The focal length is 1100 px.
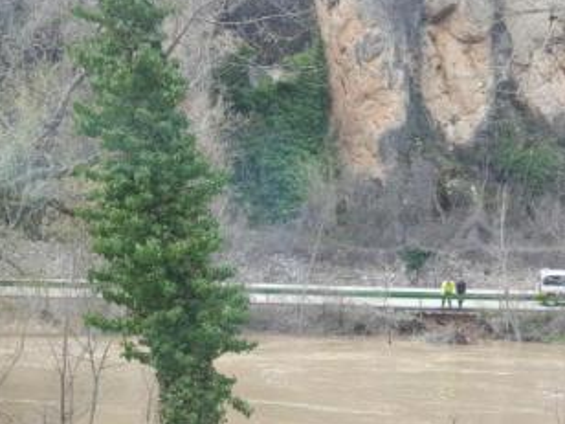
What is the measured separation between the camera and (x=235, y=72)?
41.6 m

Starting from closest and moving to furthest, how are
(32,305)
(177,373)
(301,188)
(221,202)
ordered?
1. (177,373)
2. (32,305)
3. (221,202)
4. (301,188)

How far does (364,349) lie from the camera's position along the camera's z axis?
3075cm

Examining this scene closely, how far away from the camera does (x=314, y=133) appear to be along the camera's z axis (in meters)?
43.0

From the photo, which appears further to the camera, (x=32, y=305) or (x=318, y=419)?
(x=318, y=419)

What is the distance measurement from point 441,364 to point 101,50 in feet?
69.0

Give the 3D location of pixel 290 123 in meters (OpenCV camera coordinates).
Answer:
(0.32, -3.43, 42.88)

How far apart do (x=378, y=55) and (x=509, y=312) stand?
12.3 metres

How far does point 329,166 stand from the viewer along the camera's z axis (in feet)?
139

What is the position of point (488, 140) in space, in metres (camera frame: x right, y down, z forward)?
(7.91, -2.74, 42.47)

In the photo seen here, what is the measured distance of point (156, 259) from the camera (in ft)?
26.5

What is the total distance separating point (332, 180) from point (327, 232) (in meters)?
2.07

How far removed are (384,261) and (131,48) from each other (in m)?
32.1

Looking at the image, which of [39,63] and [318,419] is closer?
[39,63]

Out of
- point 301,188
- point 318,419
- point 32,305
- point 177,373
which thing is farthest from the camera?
point 301,188

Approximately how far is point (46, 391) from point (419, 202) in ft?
78.9

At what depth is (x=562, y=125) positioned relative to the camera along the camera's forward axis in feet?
139

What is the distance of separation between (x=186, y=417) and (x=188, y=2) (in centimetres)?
653

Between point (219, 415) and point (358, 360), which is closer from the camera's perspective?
point (219, 415)

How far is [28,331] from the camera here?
16054 mm

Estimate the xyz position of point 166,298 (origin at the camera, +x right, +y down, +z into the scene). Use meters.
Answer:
(-0.87, 0.65, 8.21)

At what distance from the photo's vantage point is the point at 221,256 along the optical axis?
27.3m

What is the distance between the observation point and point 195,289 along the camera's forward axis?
8.20m
